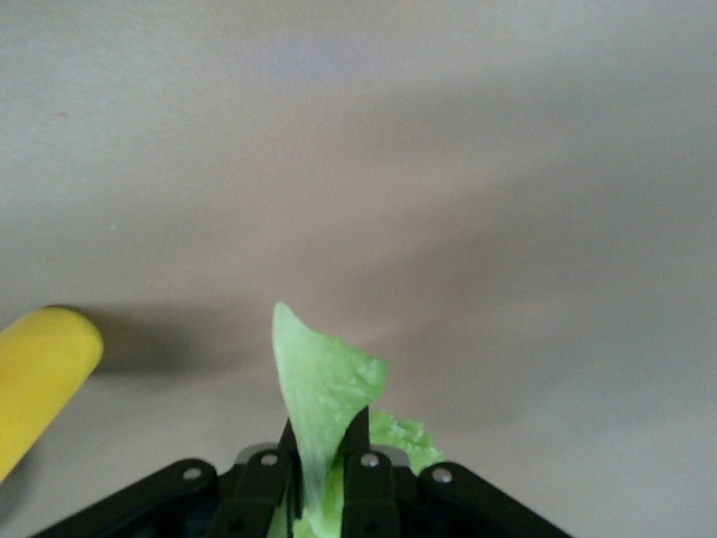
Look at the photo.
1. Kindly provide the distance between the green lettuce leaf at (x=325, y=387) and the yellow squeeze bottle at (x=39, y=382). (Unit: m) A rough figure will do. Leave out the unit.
0.15
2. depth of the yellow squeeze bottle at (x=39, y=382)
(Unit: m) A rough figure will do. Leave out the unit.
0.20
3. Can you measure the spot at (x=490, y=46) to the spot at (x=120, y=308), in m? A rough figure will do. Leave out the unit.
0.24
